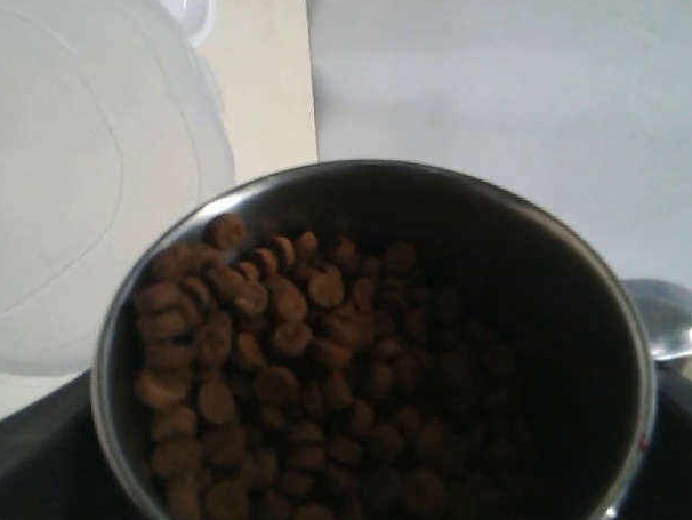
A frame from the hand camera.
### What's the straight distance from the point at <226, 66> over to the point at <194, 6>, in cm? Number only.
4.8

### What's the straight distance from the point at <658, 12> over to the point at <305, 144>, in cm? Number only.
28.4

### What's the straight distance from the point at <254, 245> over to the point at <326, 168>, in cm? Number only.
2.2

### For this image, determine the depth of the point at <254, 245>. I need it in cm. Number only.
11.9

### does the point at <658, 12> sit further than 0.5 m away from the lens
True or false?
false

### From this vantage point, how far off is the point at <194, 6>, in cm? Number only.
36.7

